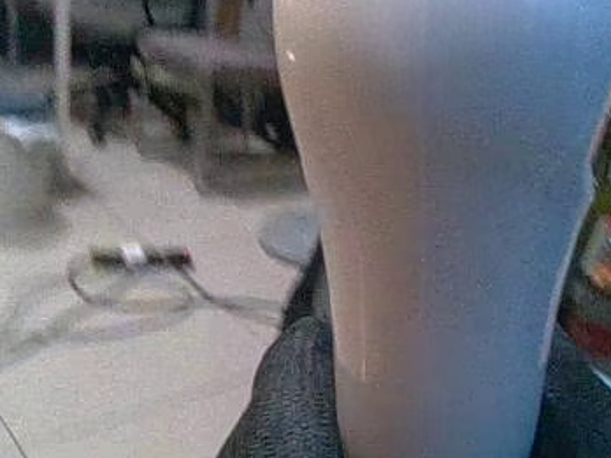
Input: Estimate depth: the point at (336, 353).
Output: 6.8 centimeters
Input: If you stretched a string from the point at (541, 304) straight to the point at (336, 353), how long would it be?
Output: 2.0 centimeters
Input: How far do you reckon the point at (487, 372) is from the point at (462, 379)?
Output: 0.2 centimeters
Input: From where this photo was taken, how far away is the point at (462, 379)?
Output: 5.9 centimeters
